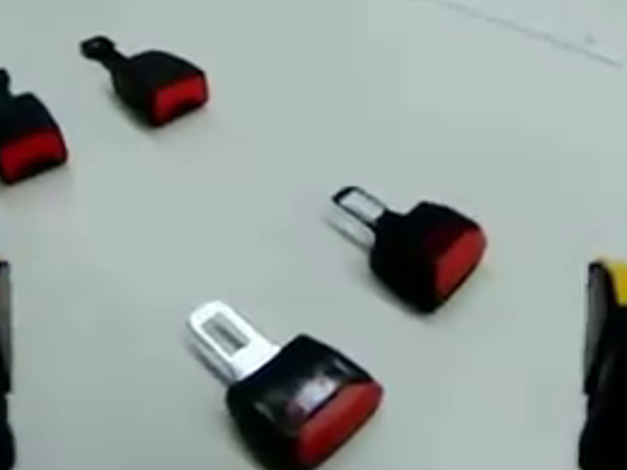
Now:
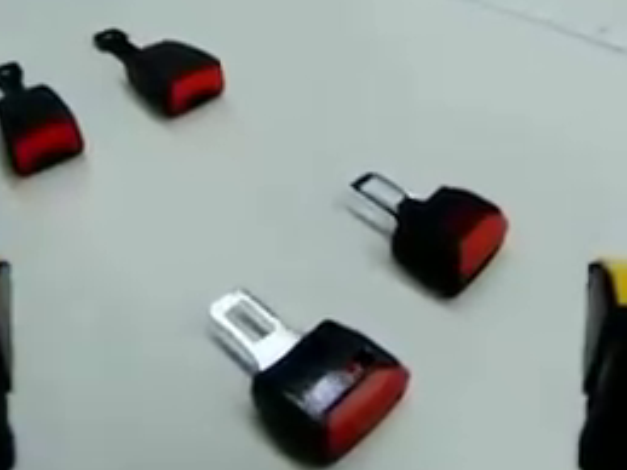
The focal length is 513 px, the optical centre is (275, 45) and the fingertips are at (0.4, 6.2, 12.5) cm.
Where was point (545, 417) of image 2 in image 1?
[522, 430]
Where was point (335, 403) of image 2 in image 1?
[309, 416]
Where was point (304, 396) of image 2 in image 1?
[278, 409]
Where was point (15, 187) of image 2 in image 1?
[1, 195]
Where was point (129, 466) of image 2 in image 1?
out of view
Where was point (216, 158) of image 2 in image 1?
[200, 168]
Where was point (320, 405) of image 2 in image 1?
[294, 418]
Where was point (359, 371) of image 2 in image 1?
[332, 385]
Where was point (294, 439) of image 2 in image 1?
[267, 450]
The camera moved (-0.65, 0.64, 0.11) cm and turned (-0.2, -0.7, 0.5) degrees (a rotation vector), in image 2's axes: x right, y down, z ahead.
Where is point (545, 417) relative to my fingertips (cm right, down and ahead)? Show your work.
In image 1: (522, 430)
Lens distortion: too large to triangulate
Depth: about 15.1 cm
Right of the camera: about 11.5 cm
Down from the camera: about 15.8 cm
Offset = (right, down, depth) - fingertips = (11.5, 15.8, 15.1) - (0.4, 6.2, 12.5) = (11.1, 9.6, 2.6) cm
Between the fingers? no
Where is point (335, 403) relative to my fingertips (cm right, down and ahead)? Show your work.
In image 1: (309, 416)
Lens distortion: too large to triangulate
Depth: about 14.7 cm
Right of the camera: about 2.1 cm
Down from the camera: about 12.5 cm
Offset = (right, down, depth) - fingertips = (2.1, 12.5, 14.7) - (0.4, 6.2, 12.5) = (1.7, 6.3, 2.2) cm
Between the fingers? no
